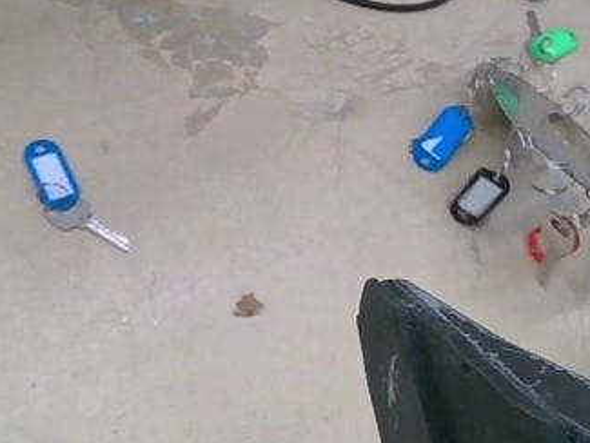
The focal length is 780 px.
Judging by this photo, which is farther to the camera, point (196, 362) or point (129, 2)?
point (129, 2)

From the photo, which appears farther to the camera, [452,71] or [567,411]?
[452,71]

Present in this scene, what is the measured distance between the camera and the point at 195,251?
0.446 metres

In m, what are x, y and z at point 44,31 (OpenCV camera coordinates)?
(-0.164, -0.124, 0.487)

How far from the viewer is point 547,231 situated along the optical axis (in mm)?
521

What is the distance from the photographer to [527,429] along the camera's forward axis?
0.282 ft

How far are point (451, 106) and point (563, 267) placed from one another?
125 millimetres

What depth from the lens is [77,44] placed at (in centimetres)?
48.9

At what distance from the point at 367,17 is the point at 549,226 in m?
0.193

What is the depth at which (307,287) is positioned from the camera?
457 mm

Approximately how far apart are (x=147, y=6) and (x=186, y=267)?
196mm

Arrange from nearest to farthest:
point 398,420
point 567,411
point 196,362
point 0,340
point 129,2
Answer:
1. point 567,411
2. point 398,420
3. point 0,340
4. point 196,362
5. point 129,2

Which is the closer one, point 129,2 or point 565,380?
point 565,380

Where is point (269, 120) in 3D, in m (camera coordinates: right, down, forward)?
(-0.018, -0.066, 0.504)

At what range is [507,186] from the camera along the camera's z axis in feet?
1.677

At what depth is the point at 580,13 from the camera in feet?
2.100

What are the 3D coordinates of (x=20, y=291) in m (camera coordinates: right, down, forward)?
(-0.147, 0.037, 0.405)

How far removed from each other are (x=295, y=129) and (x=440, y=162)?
0.096 meters

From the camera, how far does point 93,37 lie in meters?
0.496

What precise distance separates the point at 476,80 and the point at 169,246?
25.9cm

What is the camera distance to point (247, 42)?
0.531 metres

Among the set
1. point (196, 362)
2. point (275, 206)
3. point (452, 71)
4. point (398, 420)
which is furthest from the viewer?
point (452, 71)

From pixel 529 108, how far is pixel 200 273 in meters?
0.231
